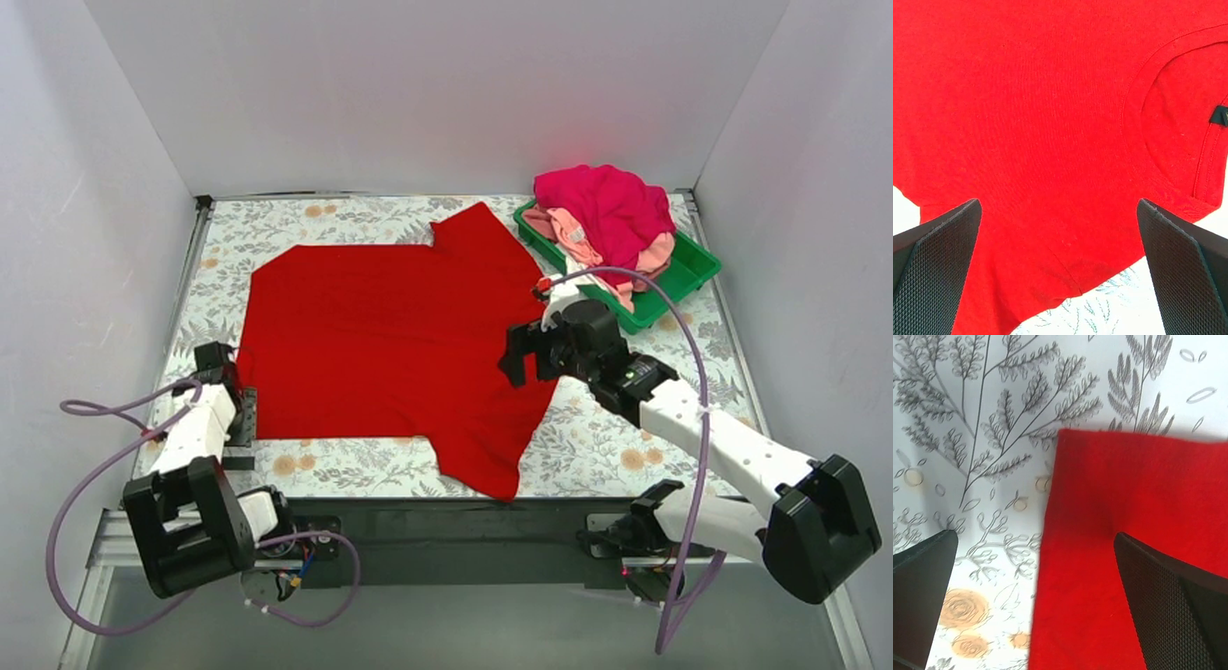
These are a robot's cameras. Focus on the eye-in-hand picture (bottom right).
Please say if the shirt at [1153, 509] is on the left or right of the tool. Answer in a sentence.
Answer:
The shirt at [1153, 509] is positioned to the gripper's right.
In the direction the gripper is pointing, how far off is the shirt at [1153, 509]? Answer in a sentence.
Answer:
The forward distance from the fingertips along the gripper's pointing direction to the shirt at [1153, 509] is 14 mm.
